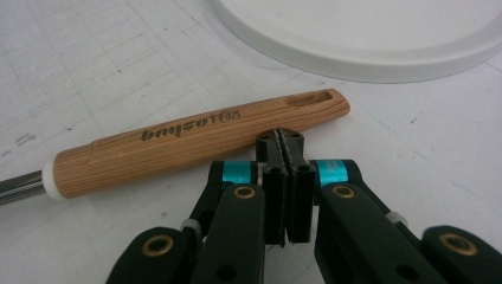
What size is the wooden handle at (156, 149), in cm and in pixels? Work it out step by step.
Actual size ≈ 12.3 cm
Endpoints: (53, 176), (346, 100)
Apparent size = √((346 − 53)² + (176 − 100)²) = 303 px
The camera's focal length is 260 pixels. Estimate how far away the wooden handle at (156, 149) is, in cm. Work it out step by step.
Depth = focal length × actual size ÷ apparent size = 260 × 12.3 ÷ 303 = 10.6 cm
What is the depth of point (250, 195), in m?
0.065
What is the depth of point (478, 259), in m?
0.048
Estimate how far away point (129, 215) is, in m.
0.104
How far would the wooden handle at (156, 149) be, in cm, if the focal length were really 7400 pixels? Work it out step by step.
Depth = focal length × actual size ÷ apparent size = 7400 × 12.3 ÷ 303 = 300.4 cm
